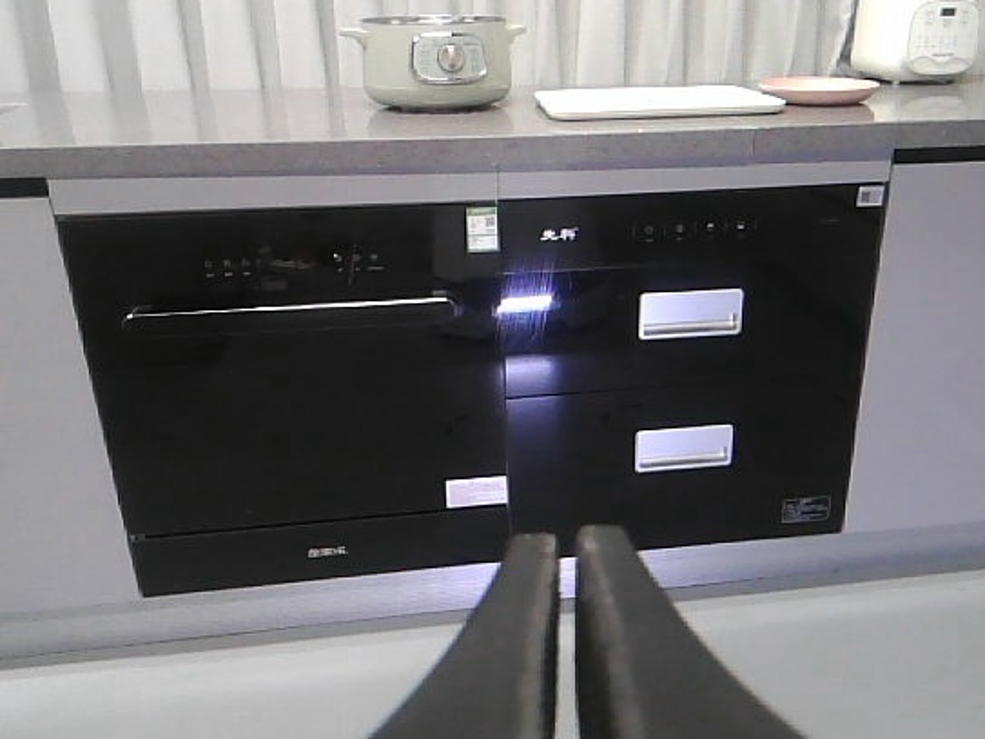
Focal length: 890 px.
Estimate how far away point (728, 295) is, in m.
1.384
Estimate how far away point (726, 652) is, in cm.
147.0
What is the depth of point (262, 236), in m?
1.236
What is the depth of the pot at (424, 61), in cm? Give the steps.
Actual span ~ 23.1 cm
Edge pixels: (363, 61), (508, 61)
Span in the image = 508 - 363 = 145 px
Depth = focal length * actual span / span in the image = 890 * 23.1 / 145 = 141.8 cm
